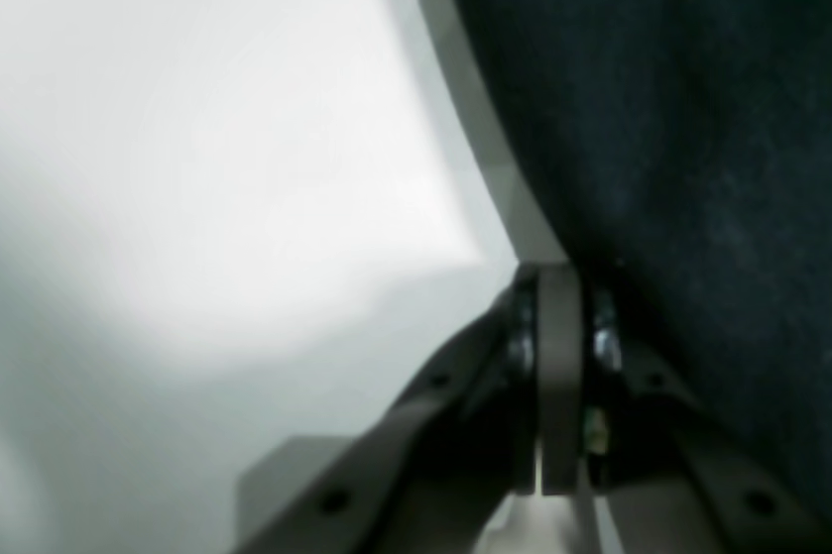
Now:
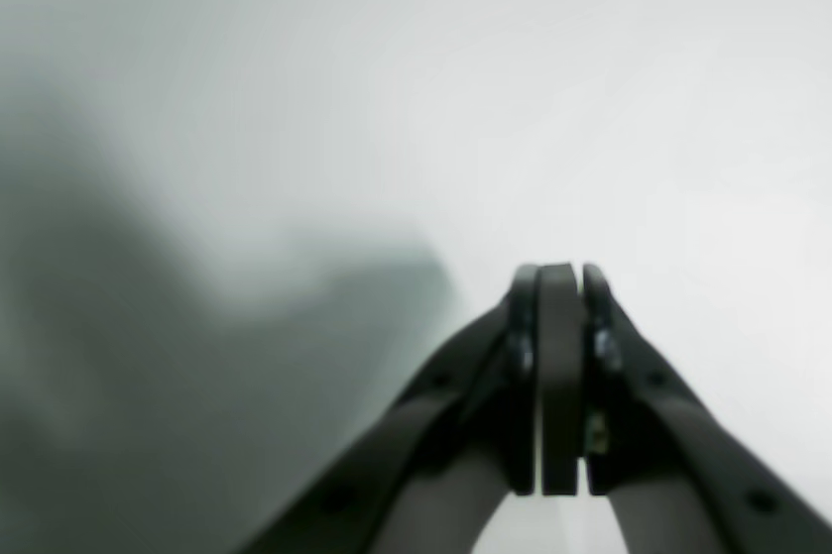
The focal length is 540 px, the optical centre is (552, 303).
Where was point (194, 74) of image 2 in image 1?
out of view
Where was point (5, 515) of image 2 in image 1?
out of view
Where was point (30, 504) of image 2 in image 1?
out of view
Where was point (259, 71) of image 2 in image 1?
out of view
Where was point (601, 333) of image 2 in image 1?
on the gripper
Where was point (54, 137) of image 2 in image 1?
out of view
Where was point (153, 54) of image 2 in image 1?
out of view
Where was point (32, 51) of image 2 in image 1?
out of view
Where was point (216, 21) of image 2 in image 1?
out of view
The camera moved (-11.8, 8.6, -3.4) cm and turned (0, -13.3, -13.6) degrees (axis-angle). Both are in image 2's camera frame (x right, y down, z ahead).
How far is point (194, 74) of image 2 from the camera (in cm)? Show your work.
Match in image 1: out of view, so can't triangulate
Depth by eye ≈ 19.5 cm
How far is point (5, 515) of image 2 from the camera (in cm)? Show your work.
Match in image 1: out of view, so can't triangulate
Depth by eye ≈ 20.5 cm
